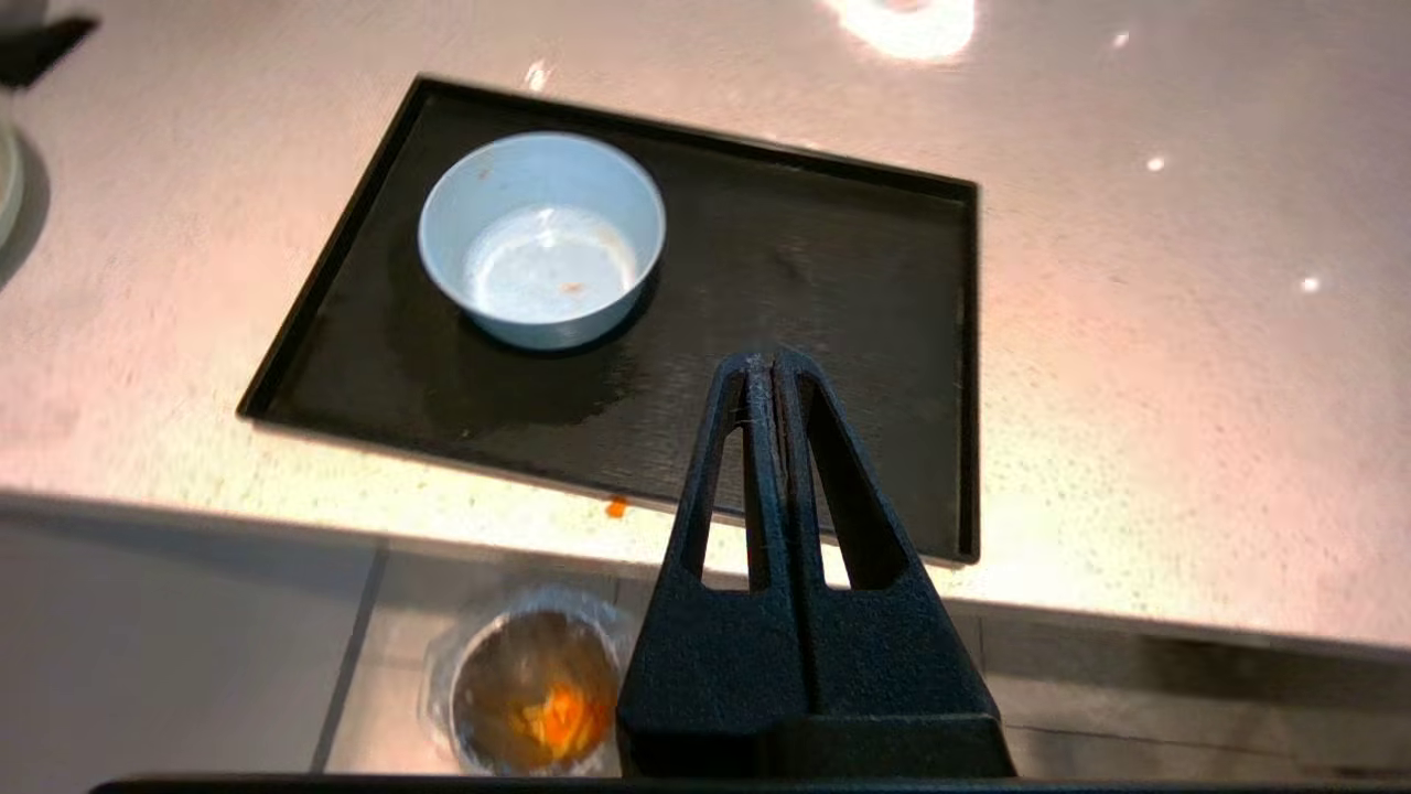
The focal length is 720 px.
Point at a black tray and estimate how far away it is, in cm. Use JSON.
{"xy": [816, 263], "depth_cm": 43.6}
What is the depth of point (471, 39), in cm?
49.6
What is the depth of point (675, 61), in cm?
51.0
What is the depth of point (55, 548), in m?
0.49
